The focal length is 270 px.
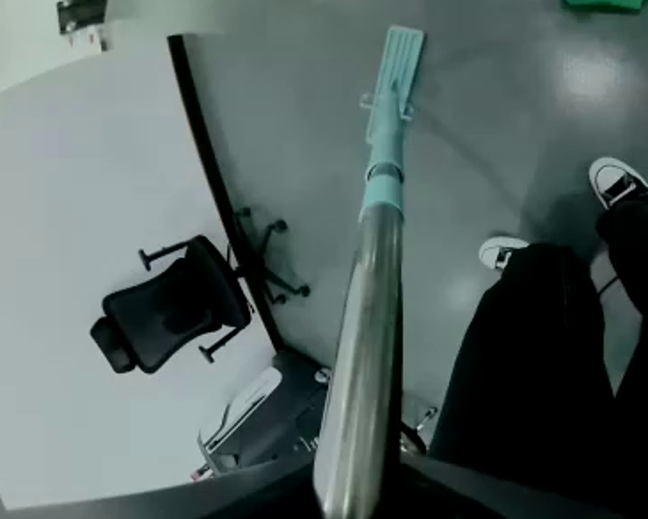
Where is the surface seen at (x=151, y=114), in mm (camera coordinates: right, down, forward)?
(-1026, -895, 1463)

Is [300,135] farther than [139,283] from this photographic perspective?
No

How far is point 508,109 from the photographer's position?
21.03 inches

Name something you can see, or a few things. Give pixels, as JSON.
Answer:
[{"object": "metal pole", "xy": [363, 338]}]

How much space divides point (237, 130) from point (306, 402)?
1741 mm

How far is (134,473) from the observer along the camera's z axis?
1.42 metres

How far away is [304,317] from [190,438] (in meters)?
1.36

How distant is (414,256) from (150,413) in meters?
1.99

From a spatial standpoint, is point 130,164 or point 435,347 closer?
point 435,347

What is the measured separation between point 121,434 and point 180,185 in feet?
5.62

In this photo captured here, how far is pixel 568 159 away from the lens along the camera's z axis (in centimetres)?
46.7

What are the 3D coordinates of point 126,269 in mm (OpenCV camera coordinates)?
(-1200, 12, 1492)

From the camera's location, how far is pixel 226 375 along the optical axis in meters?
1.96

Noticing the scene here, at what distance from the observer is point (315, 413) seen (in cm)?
164.6

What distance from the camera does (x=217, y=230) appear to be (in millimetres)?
1882

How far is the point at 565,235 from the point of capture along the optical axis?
1.715 ft

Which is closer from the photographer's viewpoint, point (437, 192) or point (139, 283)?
point (437, 192)

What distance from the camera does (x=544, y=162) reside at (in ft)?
1.69
